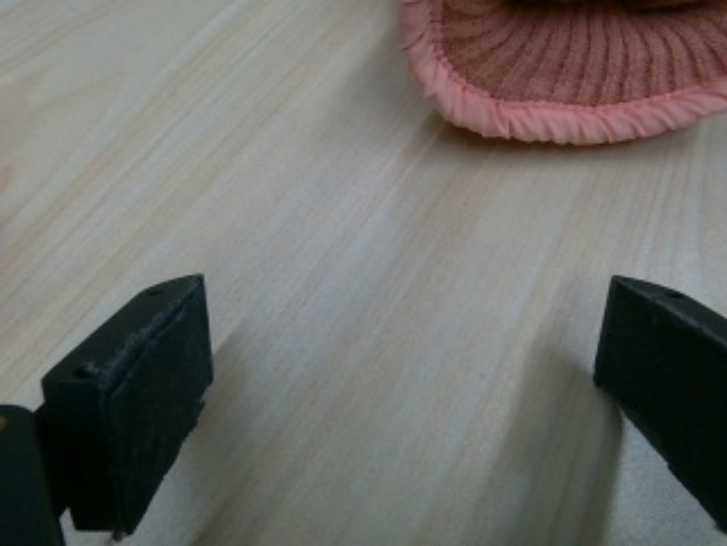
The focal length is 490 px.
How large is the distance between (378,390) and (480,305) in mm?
30

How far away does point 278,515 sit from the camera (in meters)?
0.091

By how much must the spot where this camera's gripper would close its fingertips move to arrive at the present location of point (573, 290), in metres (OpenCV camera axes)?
(0.039, -0.004, 0.000)

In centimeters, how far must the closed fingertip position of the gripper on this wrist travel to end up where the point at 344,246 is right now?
2.0

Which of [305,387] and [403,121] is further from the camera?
[403,121]

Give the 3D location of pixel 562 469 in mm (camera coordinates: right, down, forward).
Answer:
(39, 38, 96)

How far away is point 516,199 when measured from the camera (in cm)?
12.6

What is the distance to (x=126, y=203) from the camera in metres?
0.123

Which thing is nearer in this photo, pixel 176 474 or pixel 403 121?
pixel 176 474

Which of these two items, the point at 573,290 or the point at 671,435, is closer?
the point at 671,435

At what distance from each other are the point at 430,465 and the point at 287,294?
4.7 centimetres

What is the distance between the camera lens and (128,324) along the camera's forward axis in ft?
0.230

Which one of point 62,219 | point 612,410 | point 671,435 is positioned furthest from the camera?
point 62,219

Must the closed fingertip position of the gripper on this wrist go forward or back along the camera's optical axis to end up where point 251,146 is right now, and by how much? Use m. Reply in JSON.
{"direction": "forward", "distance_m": 0.019}

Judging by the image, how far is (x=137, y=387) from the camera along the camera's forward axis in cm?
6.4

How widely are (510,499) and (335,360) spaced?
4.3 cm

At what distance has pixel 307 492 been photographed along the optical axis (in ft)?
0.306

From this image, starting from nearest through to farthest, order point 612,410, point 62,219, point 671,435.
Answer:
point 671,435 < point 612,410 < point 62,219

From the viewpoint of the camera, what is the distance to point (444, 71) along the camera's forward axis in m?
0.116

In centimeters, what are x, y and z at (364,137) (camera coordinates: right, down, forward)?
(0.0, -3.7, 13.4)

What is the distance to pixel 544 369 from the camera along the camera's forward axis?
105mm

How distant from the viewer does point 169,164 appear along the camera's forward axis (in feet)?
0.424

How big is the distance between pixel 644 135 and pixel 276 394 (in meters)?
0.111

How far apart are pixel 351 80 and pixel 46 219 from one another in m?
0.089

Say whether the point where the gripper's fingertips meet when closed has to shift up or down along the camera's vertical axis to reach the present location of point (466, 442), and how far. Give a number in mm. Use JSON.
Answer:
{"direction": "down", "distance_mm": 26}

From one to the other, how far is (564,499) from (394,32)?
0.136m

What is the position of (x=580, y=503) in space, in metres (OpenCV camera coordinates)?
(0.041, 0.044, 0.093)
